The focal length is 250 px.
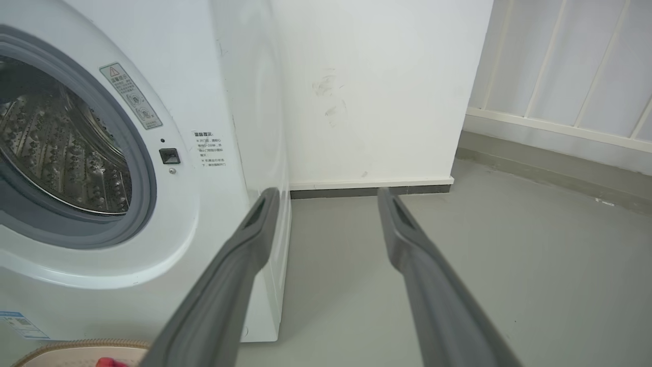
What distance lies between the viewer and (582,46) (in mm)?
1056

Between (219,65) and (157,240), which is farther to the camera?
(157,240)

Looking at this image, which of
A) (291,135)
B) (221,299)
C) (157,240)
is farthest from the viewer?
(291,135)

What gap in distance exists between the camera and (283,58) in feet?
2.69

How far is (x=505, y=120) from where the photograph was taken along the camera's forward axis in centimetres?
138.9

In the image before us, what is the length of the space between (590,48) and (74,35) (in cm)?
169.5

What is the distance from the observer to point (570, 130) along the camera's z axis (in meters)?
1.21

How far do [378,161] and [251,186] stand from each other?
0.72 meters

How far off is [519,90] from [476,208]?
30.04 inches

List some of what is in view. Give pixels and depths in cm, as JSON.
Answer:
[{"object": "machine", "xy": [183, 231], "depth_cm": 40.9}]

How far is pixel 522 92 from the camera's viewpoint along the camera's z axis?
1.28 m

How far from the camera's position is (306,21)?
76.9 cm

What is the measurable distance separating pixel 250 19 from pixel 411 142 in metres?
0.74

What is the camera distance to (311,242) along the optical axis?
0.87m

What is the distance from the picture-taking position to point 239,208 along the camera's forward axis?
0.37 m

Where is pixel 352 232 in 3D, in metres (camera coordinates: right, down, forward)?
(0.102, 0.186, 0.909)

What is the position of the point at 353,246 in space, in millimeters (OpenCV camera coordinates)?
(100, 222, 850)

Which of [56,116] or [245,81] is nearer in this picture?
[245,81]
